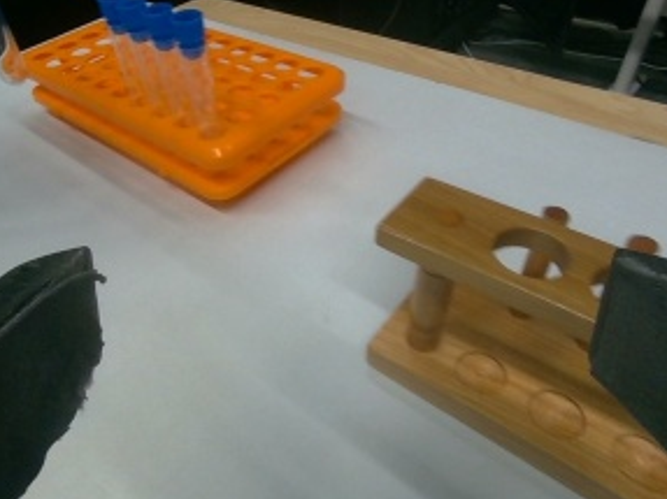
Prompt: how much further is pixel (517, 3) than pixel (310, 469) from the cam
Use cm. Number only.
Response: 166.4

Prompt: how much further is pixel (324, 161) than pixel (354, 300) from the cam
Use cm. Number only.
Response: 8.6

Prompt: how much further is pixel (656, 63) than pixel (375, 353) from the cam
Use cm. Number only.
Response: 146.9

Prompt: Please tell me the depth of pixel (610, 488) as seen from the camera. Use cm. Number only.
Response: 18.1

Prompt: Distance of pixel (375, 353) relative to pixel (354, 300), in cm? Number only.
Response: 4.2

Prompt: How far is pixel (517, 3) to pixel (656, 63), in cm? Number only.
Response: 50.5

